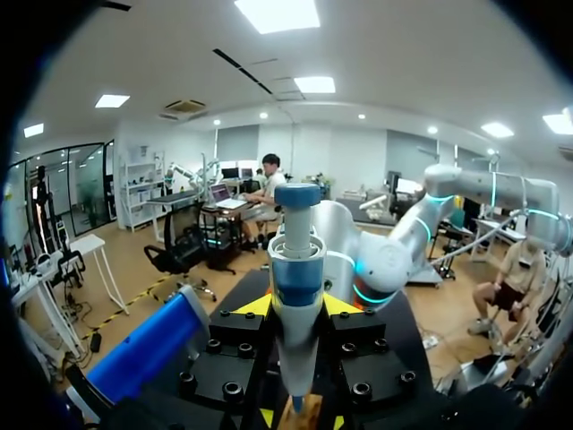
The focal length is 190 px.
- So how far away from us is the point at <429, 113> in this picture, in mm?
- ~2604 mm.
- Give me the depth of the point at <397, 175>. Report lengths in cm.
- ~451.5 cm.
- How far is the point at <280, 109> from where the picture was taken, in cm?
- ~381.5 cm.
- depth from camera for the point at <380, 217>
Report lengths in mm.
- ~1809 mm.
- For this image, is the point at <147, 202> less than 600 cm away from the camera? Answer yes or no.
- Yes.
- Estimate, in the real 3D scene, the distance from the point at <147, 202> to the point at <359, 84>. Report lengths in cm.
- ~400.0 cm.
